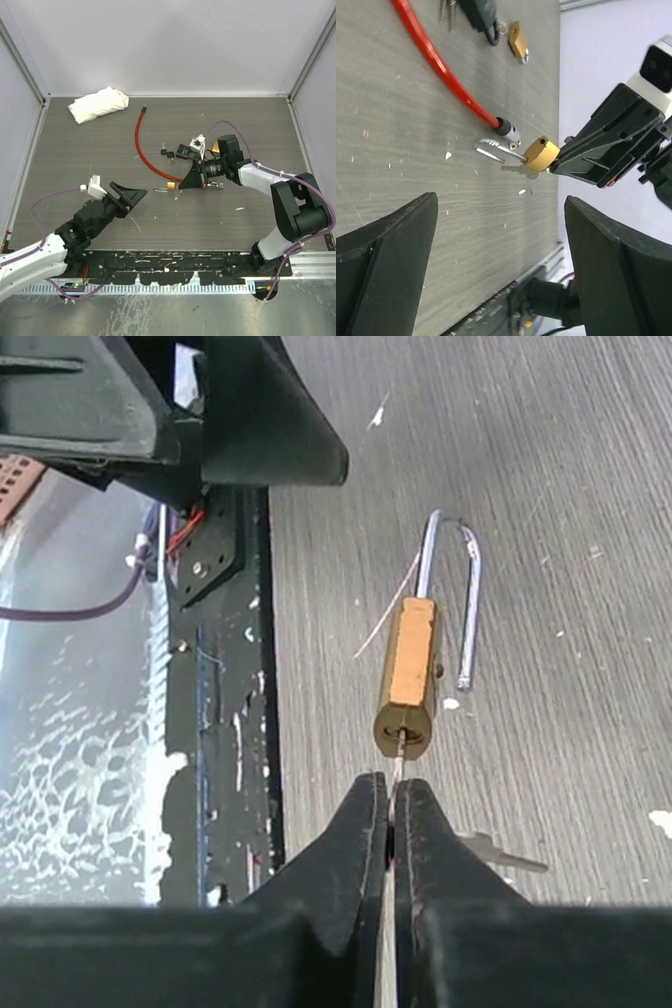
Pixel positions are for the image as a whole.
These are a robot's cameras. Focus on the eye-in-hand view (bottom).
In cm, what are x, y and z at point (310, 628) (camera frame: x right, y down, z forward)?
(-1.3, -2.3, 39.1)

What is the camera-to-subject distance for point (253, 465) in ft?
0.904

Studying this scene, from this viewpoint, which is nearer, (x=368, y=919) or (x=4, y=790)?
(x=368, y=919)

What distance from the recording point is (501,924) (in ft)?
0.107

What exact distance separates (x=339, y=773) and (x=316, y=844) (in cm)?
23.6

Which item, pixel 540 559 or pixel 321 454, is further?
pixel 540 559

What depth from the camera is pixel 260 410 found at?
27.0 cm

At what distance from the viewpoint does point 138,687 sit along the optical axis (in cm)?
53.0

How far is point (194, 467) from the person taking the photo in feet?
1.623

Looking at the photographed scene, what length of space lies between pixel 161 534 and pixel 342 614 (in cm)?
26.4

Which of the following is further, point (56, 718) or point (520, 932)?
point (56, 718)

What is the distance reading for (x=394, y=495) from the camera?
0.368 meters

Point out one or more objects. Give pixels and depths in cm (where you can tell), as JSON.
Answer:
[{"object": "thin silver metal key", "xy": [400, 758], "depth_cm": 14.9}, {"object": "small rectangular brass padlock", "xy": [409, 678], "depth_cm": 14.1}, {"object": "silver U-shaped shackle", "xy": [471, 607]}]

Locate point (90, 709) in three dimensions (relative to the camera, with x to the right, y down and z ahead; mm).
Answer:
(-197, 31, 588)

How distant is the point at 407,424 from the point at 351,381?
0.250 ft

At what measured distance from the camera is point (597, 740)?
23.9 centimetres

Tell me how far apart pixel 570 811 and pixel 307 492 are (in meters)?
0.271

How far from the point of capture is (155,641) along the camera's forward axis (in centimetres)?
53.1
